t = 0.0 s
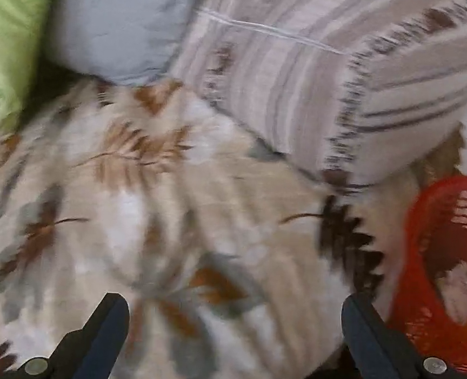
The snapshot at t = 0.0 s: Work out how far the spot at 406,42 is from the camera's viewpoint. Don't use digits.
Twenty-four centimetres
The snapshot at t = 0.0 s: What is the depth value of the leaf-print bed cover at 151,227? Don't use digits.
Thirty centimetres
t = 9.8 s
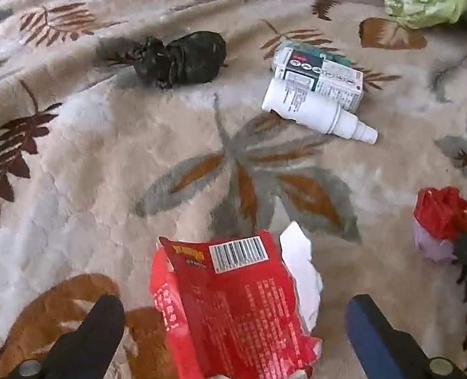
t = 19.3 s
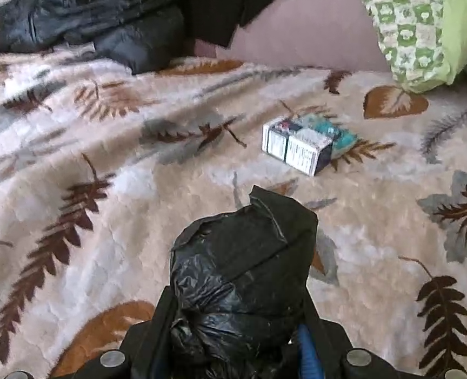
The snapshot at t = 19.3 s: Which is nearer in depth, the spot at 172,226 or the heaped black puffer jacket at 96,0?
The spot at 172,226
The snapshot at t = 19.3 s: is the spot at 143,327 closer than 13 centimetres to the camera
Yes
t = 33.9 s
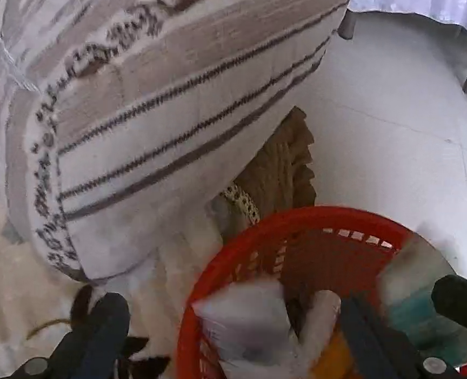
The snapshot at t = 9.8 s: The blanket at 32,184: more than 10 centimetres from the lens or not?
Yes
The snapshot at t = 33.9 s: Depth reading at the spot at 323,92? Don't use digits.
One hundred eight centimetres
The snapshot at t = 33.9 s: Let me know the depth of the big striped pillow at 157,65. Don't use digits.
Fifteen centimetres
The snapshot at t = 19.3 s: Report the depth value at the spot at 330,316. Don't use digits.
Twenty-four centimetres
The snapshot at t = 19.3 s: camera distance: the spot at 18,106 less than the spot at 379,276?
No
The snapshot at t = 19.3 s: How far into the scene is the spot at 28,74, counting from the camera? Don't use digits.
Fifty-eight centimetres
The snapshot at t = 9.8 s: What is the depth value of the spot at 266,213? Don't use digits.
Twenty-one centimetres
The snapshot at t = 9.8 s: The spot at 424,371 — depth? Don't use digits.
Six centimetres
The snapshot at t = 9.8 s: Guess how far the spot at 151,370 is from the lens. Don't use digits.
Fourteen centimetres
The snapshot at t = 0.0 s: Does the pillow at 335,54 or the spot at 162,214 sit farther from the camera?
The spot at 162,214
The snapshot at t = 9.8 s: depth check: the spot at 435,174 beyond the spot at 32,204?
Yes
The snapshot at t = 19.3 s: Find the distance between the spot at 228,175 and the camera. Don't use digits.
Thirty-seven centimetres
